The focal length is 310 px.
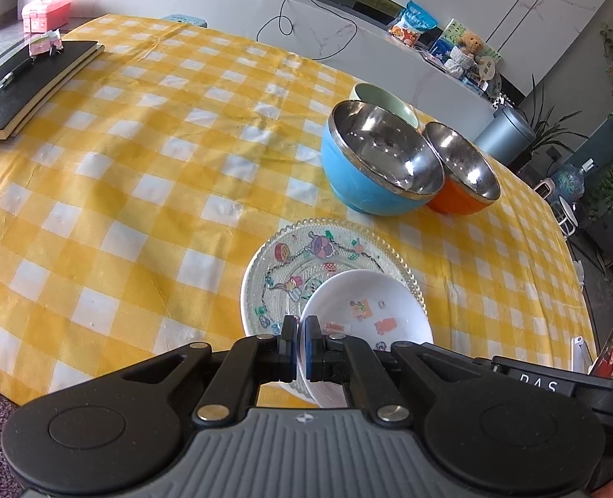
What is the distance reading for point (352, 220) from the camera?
0.983 feet

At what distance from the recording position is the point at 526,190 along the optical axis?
0.604m

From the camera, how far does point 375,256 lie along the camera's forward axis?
0.267 meters

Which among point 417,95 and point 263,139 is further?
point 417,95

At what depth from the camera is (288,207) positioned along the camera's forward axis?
277mm

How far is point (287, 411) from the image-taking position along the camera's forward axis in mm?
60

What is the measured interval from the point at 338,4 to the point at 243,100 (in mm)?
1504

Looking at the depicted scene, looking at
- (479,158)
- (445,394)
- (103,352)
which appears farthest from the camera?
(479,158)

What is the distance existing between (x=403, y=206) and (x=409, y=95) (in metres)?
1.508

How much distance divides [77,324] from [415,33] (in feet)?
6.014

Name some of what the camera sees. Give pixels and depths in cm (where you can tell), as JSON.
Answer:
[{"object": "steel bowls", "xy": [388, 149], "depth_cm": 30.8}, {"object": "beaded clear glass plate", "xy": [302, 264]}]

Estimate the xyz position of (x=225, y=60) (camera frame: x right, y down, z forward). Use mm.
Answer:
(-119, -279, 380)

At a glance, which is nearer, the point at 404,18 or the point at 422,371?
the point at 422,371

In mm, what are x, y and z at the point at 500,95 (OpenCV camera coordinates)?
(1217, -960, 1456)

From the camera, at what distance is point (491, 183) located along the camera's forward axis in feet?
1.133

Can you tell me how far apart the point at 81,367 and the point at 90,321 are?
0.106 ft

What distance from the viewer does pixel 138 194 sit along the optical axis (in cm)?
22.3

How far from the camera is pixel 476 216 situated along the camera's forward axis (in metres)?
0.412
